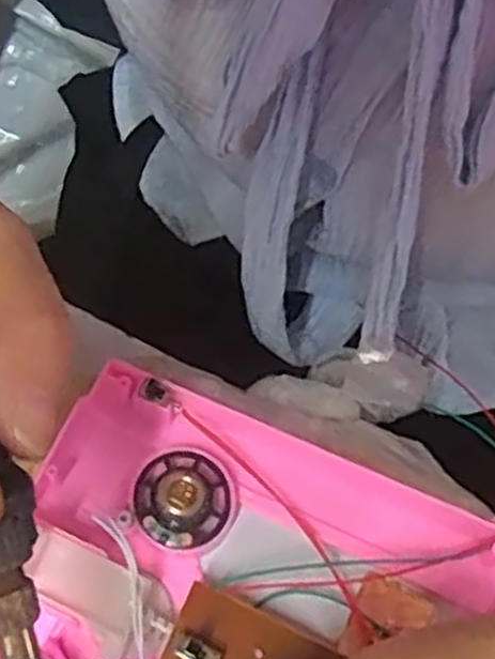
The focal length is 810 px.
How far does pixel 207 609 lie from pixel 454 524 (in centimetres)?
7.6

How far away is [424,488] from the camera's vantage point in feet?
0.84

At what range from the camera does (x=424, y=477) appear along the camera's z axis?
0.26 metres

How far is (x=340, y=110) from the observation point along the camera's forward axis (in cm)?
25.4

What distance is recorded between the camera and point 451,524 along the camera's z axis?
25.0 centimetres

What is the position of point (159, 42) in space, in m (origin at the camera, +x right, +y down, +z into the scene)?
(-0.030, -0.097, 0.267)

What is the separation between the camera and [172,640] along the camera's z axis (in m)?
0.22

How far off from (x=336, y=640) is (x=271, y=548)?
0.03 meters

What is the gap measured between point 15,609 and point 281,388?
12.9cm

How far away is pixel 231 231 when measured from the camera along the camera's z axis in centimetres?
36.7

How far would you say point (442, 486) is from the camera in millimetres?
259

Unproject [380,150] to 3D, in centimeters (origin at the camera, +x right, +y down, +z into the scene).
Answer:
(4.0, -5.6, 25.7)

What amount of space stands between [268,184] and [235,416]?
3.15 inches

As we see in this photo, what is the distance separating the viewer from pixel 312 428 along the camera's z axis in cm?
26.0

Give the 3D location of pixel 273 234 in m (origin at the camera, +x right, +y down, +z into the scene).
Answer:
(0.008, -0.034, 0.287)

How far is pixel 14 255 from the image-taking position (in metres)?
0.17

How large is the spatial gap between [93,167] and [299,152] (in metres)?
0.20
